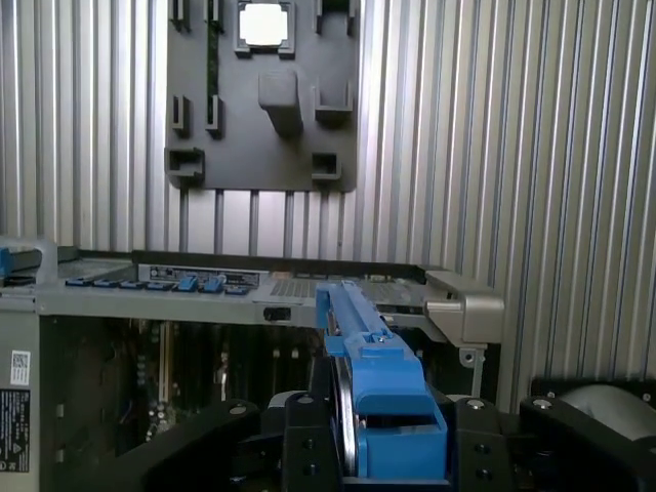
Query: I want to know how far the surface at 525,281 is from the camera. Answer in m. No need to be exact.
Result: 0.48 m.
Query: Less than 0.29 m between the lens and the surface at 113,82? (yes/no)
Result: No.
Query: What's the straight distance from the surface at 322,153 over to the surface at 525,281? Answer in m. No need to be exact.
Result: 0.28 m.
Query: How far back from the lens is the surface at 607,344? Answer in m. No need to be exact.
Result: 0.49 m.
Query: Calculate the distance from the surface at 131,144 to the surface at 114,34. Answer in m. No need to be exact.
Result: 0.12 m.
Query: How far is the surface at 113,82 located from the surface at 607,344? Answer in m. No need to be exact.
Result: 0.65 m.
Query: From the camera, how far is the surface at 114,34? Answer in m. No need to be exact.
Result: 0.44 m.
